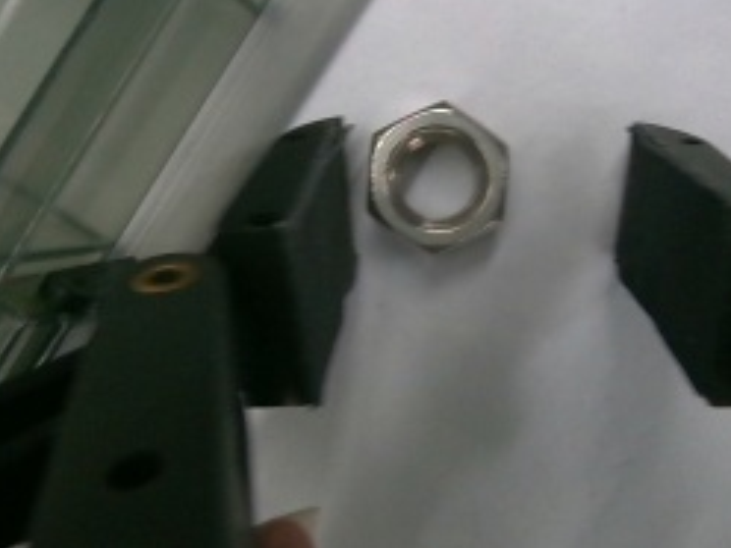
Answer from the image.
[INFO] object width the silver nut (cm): 2
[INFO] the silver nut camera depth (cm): 9
